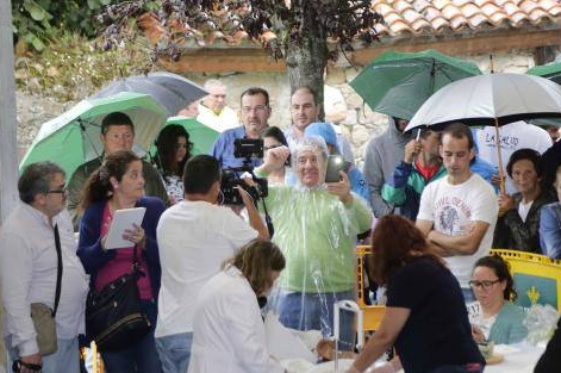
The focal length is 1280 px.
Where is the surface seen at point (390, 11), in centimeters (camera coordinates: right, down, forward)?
(128, -204, 1480)

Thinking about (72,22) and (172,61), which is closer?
(172,61)

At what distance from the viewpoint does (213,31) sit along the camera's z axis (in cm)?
1393

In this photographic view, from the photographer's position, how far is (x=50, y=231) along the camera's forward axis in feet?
24.5

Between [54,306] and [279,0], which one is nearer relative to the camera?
[54,306]

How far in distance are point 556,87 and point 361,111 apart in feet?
19.3

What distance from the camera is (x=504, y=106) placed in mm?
8853

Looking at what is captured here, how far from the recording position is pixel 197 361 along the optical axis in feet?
21.0

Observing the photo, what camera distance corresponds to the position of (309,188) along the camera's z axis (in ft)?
26.3

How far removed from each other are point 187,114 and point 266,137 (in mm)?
3853

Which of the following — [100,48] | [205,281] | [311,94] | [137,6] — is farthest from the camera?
[100,48]

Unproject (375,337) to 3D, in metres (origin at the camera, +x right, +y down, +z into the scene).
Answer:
(0.47, 0.74, 6.24)

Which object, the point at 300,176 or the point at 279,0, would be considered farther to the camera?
the point at 279,0

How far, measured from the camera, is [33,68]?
15.1m

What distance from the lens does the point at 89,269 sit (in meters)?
7.70

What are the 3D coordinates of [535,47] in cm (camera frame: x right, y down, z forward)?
(303, -166, 1506)

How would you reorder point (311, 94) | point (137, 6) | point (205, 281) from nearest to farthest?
point (205, 281) → point (311, 94) → point (137, 6)

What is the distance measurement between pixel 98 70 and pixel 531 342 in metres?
8.66

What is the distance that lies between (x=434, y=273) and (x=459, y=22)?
8.73 m

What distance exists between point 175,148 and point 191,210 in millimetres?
2050

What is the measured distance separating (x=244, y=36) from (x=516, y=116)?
509cm

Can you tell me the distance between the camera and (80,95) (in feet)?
49.3

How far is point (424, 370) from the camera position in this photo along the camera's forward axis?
20.3 ft
